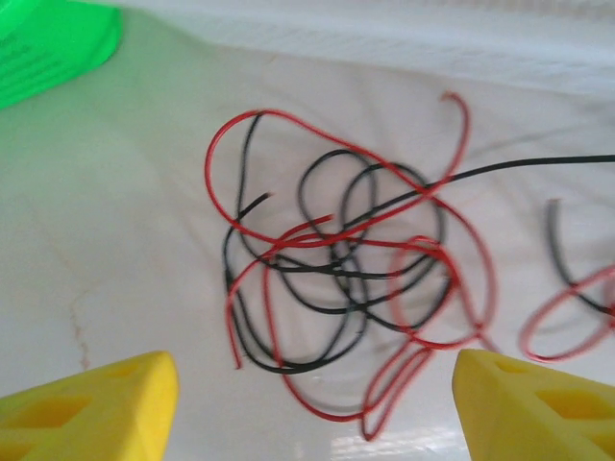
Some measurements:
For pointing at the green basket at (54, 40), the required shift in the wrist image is up.
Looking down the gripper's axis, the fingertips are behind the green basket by 162 millimeters.
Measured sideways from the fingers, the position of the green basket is 144 millimeters to the left.
